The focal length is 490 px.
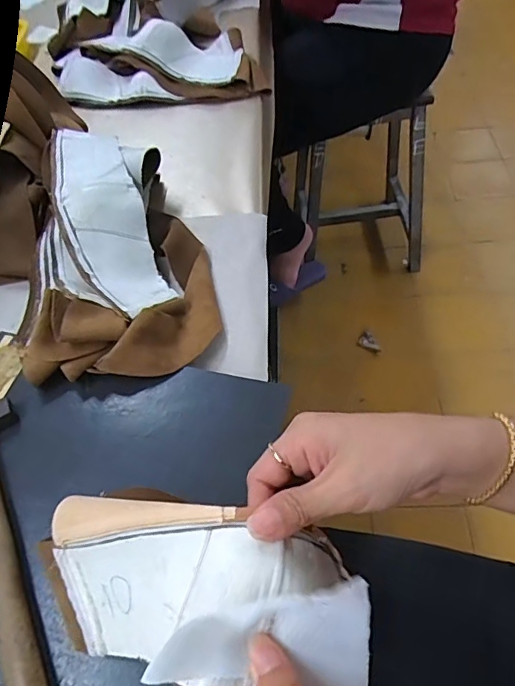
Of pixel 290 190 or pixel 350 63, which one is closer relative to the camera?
pixel 350 63

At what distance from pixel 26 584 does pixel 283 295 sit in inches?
41.68

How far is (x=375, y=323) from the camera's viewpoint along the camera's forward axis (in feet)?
4.423

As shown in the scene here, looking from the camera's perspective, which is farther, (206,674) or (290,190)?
(290,190)

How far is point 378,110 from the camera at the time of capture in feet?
3.641

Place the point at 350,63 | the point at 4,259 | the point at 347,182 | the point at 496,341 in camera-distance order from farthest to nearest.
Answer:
the point at 347,182 → the point at 496,341 → the point at 350,63 → the point at 4,259

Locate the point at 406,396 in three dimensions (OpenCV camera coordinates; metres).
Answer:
(0.371, 0.134, 1.229)

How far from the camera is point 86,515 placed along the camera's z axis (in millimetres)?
323

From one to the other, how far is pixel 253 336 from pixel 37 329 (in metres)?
0.201

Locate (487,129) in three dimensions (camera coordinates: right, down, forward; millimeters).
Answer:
(827, -771, 1782)

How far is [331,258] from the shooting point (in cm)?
145.0

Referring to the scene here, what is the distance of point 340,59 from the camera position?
1004 millimetres

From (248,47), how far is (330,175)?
86.3 centimetres

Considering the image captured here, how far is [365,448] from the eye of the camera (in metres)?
0.260

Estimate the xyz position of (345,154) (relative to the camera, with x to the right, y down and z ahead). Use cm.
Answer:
(26.5, -56.7, 148.6)

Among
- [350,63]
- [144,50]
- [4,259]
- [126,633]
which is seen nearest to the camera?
[126,633]

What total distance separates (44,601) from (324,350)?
101.4cm

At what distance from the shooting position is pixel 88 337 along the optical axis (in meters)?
0.430

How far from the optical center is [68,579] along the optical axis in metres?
0.323

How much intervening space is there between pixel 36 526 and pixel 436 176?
1.656 m

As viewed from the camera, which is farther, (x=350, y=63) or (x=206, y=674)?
(x=350, y=63)

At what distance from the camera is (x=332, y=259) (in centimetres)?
144.9

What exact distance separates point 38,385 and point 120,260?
0.154m
